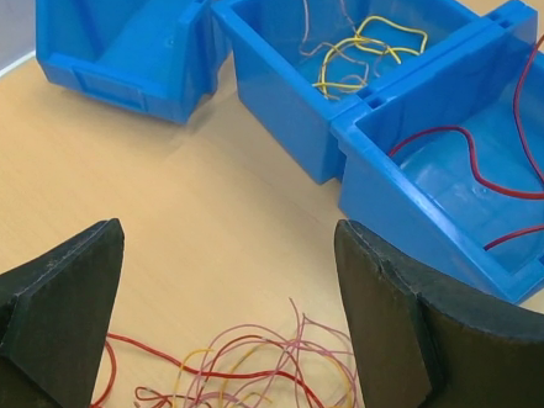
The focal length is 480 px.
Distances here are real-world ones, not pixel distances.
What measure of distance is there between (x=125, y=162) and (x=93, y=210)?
0.054 m

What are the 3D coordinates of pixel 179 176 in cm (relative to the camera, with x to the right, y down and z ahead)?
(-8.3, -2.4, 42.7)

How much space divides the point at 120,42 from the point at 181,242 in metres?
0.252

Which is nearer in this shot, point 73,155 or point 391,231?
point 391,231

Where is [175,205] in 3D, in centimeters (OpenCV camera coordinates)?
(-8.3, 0.1, 41.3)

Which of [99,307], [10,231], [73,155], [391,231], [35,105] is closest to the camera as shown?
[99,307]

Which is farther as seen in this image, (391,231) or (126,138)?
(126,138)

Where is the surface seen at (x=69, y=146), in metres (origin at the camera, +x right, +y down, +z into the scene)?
(-0.190, -0.054, 0.442)

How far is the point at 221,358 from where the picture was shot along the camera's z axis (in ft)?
1.154

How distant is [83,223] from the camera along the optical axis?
0.402 meters

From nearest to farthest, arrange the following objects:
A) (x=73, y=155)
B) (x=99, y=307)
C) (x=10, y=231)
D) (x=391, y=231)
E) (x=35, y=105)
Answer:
1. (x=99, y=307)
2. (x=391, y=231)
3. (x=10, y=231)
4. (x=73, y=155)
5. (x=35, y=105)

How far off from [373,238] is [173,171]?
0.327m

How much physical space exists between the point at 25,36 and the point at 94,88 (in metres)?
0.133

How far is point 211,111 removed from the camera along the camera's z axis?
1.521 ft

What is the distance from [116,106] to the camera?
466mm

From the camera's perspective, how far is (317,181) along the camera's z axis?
16.47 inches

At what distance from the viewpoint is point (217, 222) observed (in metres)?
0.405

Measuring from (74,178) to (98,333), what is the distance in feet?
1.084

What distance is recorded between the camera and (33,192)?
1.368ft

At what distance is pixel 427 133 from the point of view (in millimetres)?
424

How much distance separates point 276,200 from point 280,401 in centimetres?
15.9

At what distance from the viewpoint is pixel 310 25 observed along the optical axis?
1.491 feet

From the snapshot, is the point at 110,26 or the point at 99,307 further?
the point at 110,26
